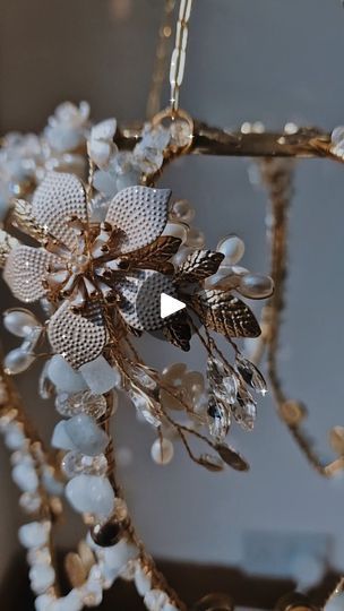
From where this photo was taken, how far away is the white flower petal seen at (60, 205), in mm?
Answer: Roughly 308 millimeters from the viewpoint.
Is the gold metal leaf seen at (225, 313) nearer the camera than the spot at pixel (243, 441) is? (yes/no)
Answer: Yes.
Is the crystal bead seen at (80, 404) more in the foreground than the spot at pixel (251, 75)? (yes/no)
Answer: Yes.
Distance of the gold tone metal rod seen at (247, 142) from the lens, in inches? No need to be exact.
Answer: Approximately 13 inches.
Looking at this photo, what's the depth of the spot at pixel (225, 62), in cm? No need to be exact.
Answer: It's roughly 40 centimeters from the lens.
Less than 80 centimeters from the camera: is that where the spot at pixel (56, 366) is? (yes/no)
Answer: Yes.
